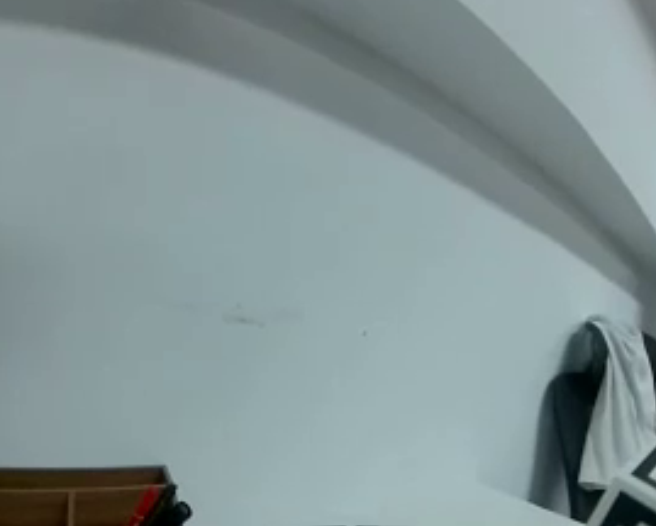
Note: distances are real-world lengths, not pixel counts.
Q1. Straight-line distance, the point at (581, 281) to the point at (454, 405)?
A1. Approximately 64.0 centimeters.

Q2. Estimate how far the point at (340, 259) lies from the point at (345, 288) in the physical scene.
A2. 4.0 centimeters or so.

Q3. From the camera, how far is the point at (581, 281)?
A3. 92.7 centimeters or so.

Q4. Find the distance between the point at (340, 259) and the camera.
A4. 49.5 centimeters, roughly.

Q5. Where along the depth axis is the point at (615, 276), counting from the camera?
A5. Close to 111.5 centimeters.

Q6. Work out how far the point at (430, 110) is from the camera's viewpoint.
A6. 62.7 centimeters or so.

